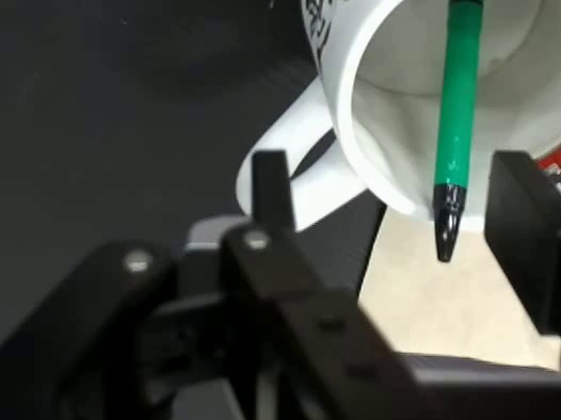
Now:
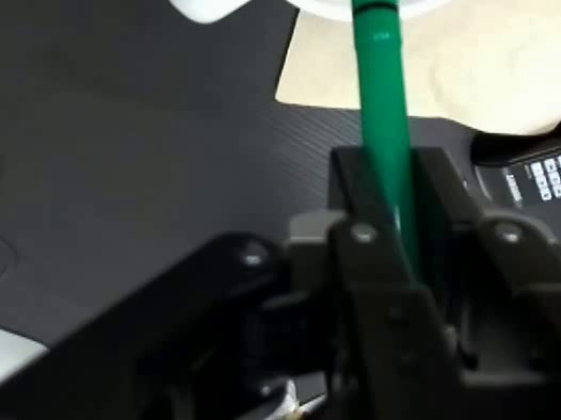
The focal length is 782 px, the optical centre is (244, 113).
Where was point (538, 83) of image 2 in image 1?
out of view
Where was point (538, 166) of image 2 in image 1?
out of view
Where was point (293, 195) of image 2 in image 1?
out of view
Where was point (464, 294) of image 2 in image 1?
on the gripper
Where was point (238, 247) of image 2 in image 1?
on the gripper
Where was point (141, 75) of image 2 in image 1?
hidden
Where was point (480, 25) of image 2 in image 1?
out of view
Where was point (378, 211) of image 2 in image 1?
on the gripper
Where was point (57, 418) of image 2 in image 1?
on the gripper
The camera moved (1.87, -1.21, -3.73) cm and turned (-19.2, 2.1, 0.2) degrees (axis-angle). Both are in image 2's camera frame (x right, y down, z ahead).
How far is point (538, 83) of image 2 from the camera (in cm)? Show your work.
In image 1: out of view, so can't triangulate
Depth by eye ≈ 42.8 cm
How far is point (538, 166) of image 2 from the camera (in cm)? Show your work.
In image 1: out of view, so can't triangulate
Depth by eye ≈ 45.6 cm
